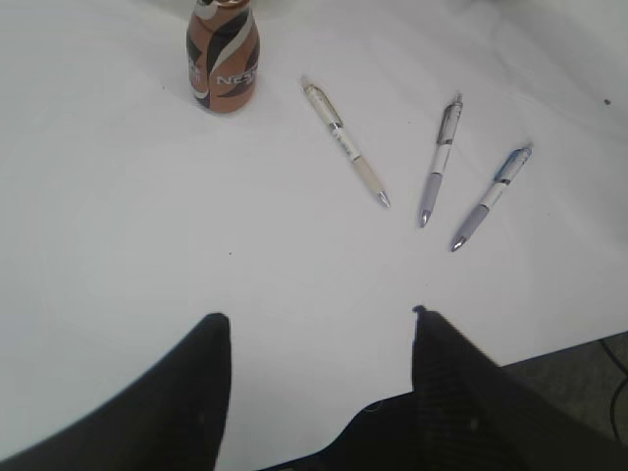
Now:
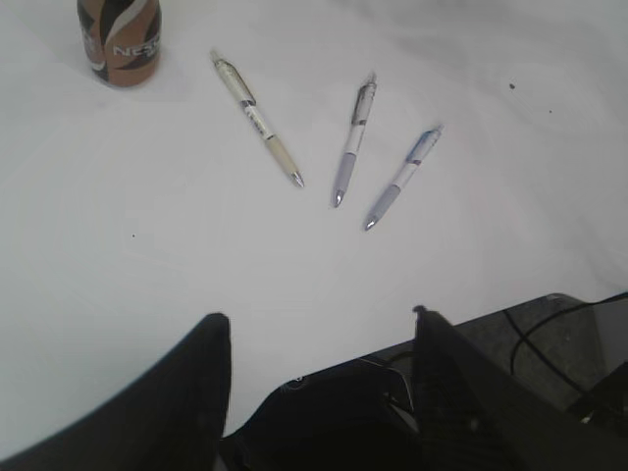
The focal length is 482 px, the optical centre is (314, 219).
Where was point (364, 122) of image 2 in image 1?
[450, 141]
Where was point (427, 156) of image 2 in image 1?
[517, 175]
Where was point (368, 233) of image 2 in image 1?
[455, 253]
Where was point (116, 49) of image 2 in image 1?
[219, 78]
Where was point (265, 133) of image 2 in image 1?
[352, 154]
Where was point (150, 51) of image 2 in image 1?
[249, 79]
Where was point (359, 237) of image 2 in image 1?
[445, 258]
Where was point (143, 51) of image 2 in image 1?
[243, 79]
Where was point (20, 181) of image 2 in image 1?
[131, 199]
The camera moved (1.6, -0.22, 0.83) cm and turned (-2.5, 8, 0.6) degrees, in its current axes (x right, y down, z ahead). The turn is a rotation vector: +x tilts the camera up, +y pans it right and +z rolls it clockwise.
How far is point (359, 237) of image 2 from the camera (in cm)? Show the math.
Match in image 1: (445, 258)
Lens distortion: small
With the camera's turn undone = (445, 258) rotated by (2.5, -8, -0.6) degrees = (375, 235)
Parallax in x = 375 - 359 = 16 px
Pixels from centre = 375 - 314 = 61 px
Depth = (focal length * move right - pixels from centre * move ahead) / parallax = (482 * 1.6 - 61 * 0.83) / 16 = (771.2 - 50.63) / 16 = 720.57 / 16 = 45.0 cm
